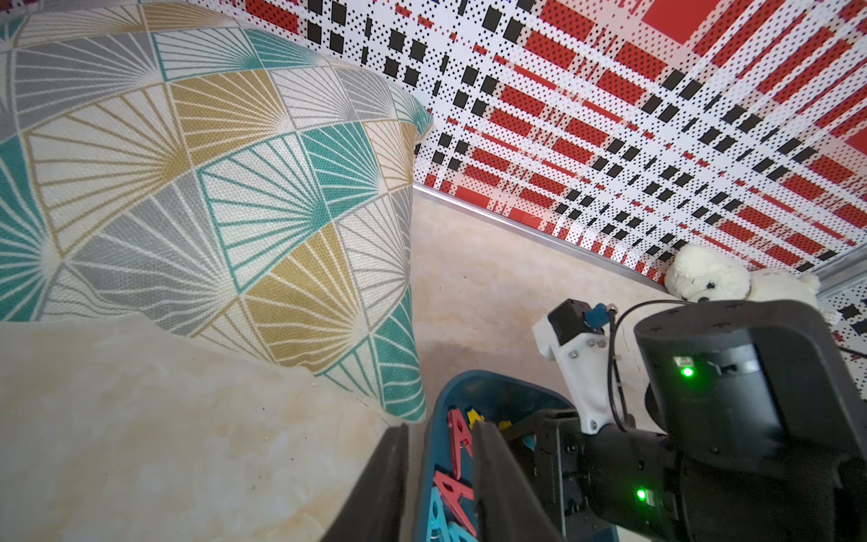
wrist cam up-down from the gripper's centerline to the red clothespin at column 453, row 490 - Down: 20.0 centimetres.
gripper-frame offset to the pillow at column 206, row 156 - Left: 14.3 centimetres; up: 6.0 centimetres; forward: 13.4 centimetres.
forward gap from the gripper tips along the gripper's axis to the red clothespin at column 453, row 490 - 9.6 centimetres.
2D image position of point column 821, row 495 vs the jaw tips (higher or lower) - Lower.
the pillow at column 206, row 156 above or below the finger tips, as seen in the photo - Above.
